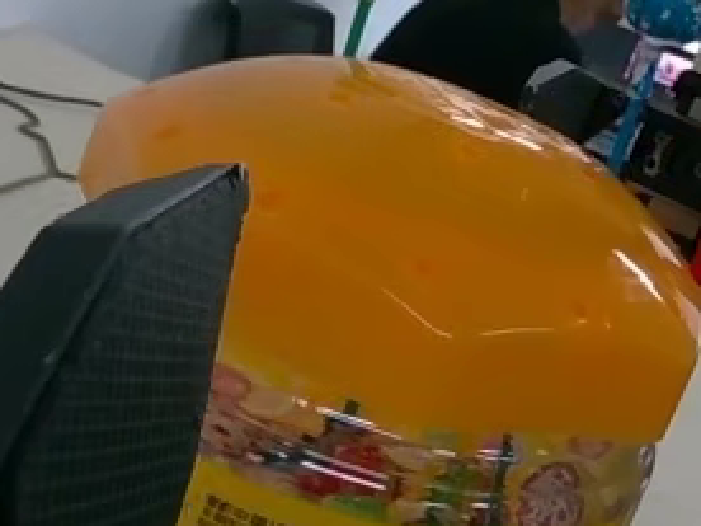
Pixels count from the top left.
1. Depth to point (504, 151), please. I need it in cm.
20.0cm
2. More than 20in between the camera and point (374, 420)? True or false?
false
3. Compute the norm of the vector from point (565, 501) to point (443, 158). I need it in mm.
67mm
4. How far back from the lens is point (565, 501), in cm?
18.4cm
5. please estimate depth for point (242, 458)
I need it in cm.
17.6cm
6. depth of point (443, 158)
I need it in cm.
19.1cm
